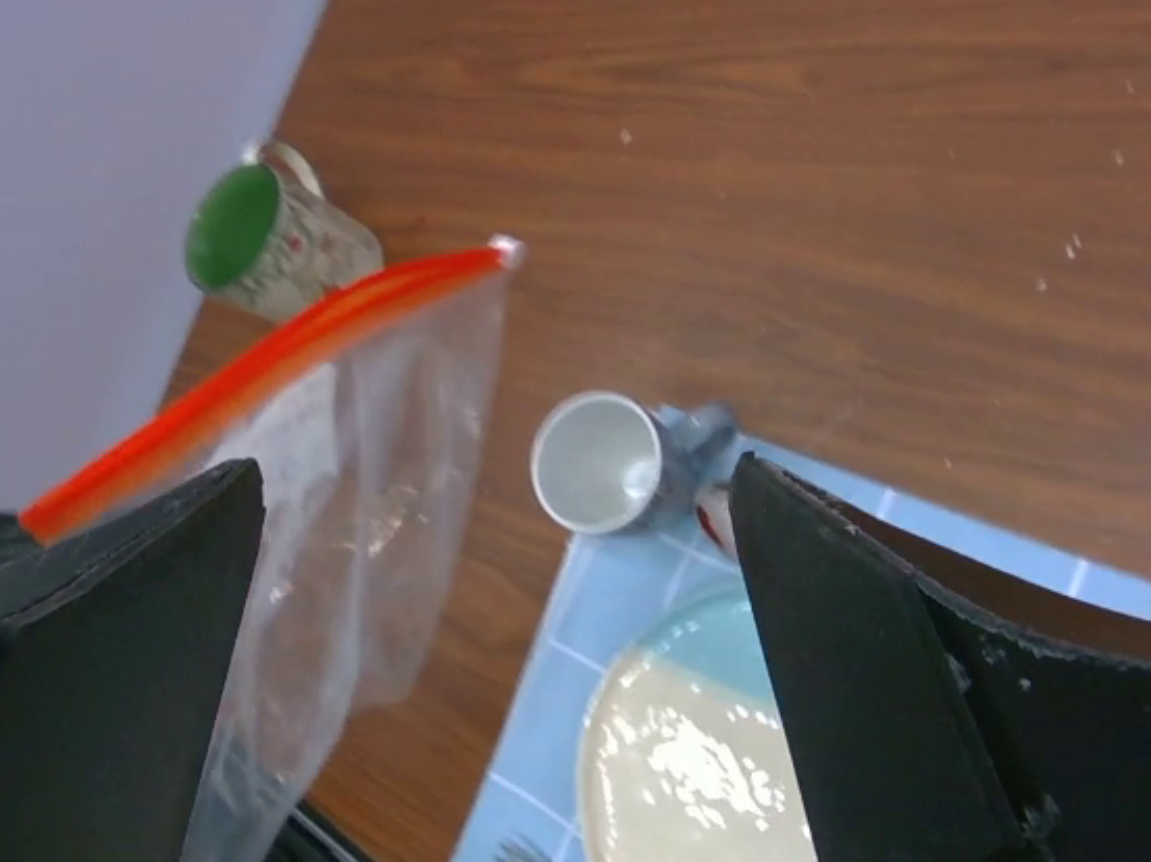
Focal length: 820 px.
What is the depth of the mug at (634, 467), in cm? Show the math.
Actual span ≈ 9.2 cm
Endpoints: (531, 455), (702, 475)
Apparent span = √((702 − 531)² + (475 − 455)²) = 172 px
Distance = focal length × actual span ÷ apparent span = 820 × 9.2 ÷ 172 = 43.9 cm
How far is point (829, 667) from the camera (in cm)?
10.6
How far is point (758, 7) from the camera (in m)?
0.528
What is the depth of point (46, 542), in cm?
24.3
